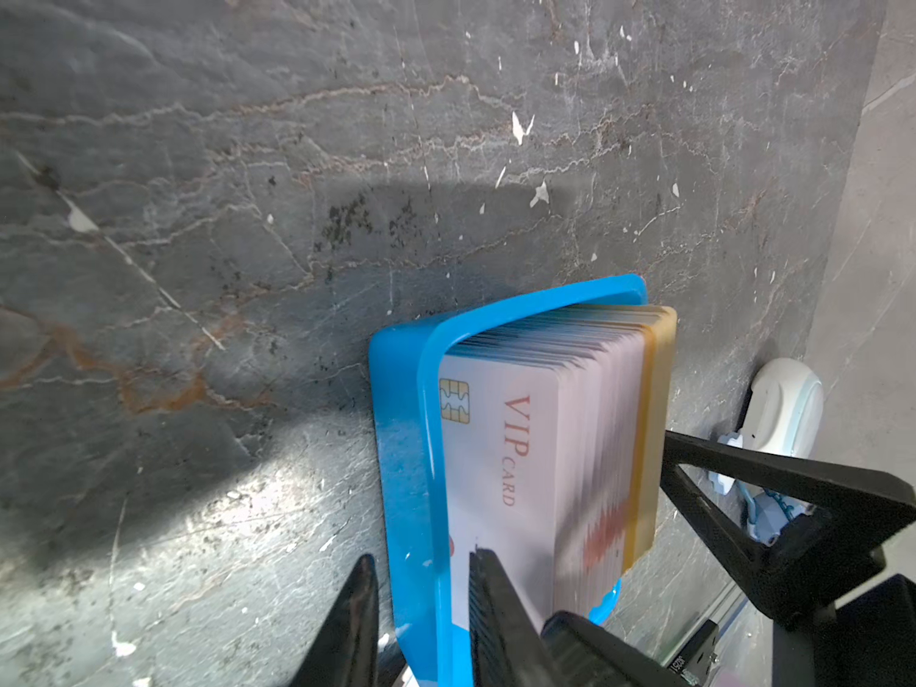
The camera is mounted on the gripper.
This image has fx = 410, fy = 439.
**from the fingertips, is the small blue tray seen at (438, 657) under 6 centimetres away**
yes

